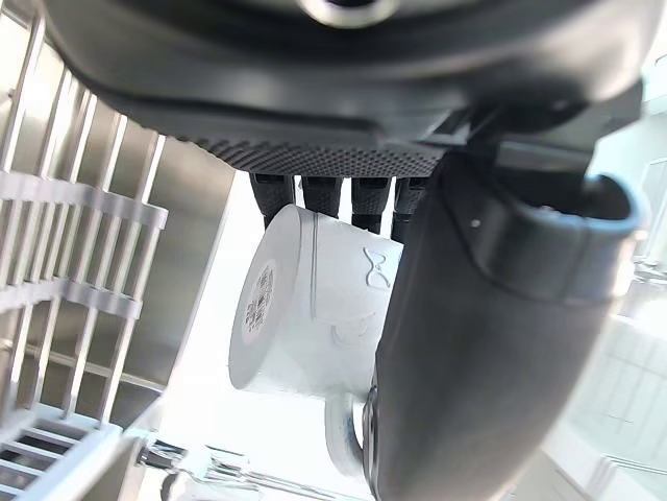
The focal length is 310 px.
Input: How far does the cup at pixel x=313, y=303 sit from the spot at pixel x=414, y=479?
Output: Approximately 5.0 centimeters
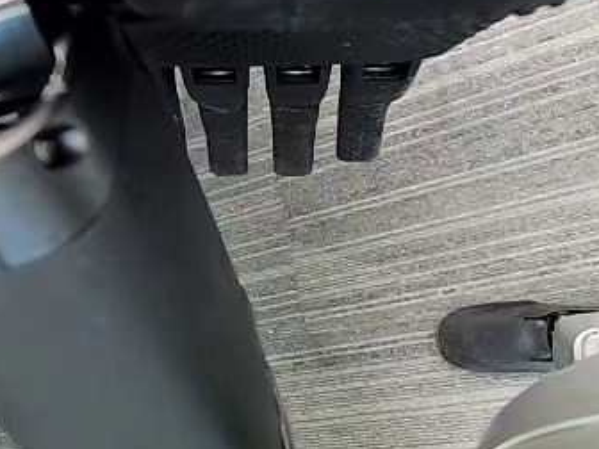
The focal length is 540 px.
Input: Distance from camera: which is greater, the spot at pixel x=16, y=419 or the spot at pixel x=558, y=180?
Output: The spot at pixel x=558, y=180
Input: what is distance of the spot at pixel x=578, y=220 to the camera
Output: Approximately 56.2 centimeters
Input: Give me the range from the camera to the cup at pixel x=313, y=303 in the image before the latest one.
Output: Approximately 9.4 centimeters
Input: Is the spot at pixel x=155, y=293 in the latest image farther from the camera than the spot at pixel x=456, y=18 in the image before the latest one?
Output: Yep
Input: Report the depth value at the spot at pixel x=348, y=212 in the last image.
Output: Approximately 64.4 centimeters
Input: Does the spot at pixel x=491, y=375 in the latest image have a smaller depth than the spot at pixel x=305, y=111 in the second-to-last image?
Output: Nope
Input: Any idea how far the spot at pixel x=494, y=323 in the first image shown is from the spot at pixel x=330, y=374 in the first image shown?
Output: Approximately 6.0 centimeters
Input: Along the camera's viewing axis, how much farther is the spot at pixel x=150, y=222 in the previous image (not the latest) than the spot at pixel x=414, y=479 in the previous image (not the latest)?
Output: Approximately 18.7 centimeters
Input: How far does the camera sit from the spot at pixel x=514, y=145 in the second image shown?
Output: Approximately 58.6 centimeters
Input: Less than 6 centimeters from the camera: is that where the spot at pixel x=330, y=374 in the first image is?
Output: Nope
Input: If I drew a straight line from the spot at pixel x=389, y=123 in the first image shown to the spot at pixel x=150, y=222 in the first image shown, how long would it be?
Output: Approximately 26.5 centimeters
